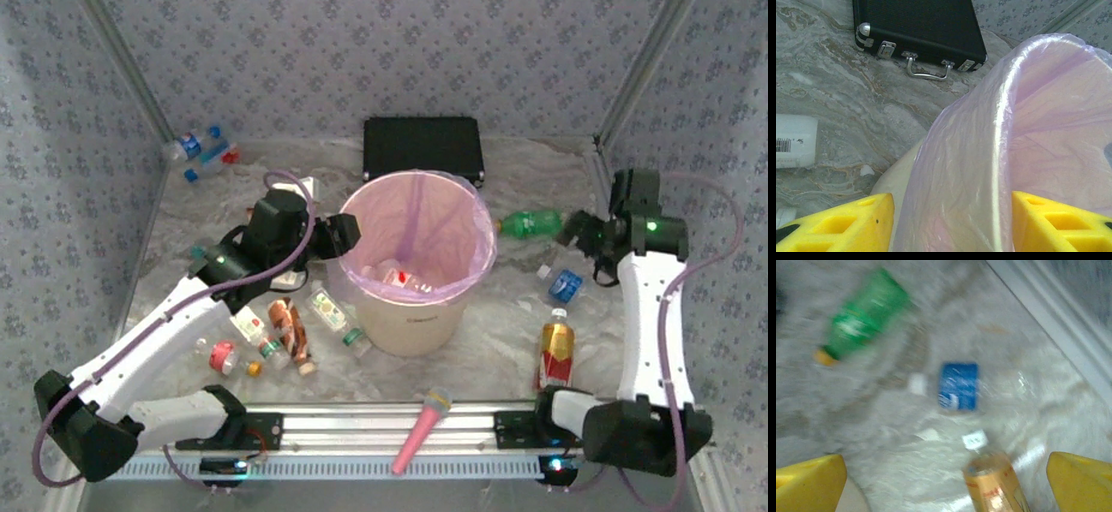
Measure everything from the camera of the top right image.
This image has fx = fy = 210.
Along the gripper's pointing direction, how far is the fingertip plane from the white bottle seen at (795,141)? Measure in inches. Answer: 5.3
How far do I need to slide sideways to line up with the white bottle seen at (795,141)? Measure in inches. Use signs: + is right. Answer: -7.0
